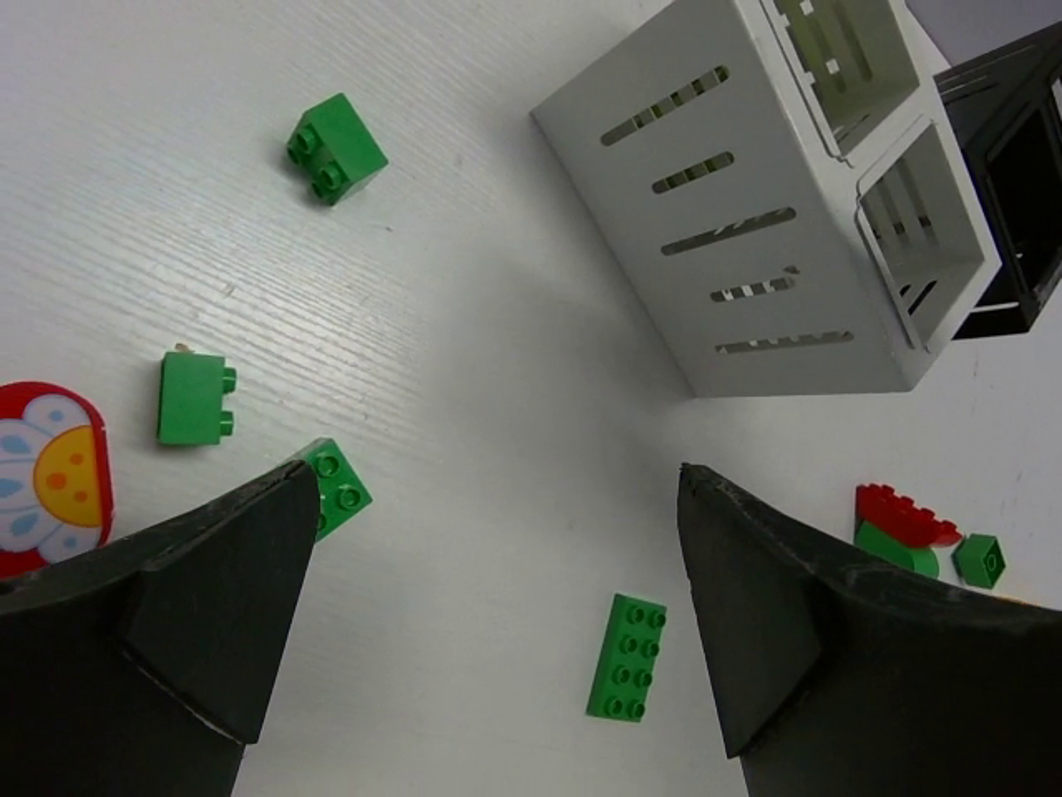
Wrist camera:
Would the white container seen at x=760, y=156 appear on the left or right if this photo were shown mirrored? Left
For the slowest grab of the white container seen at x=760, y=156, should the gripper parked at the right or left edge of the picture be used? Left
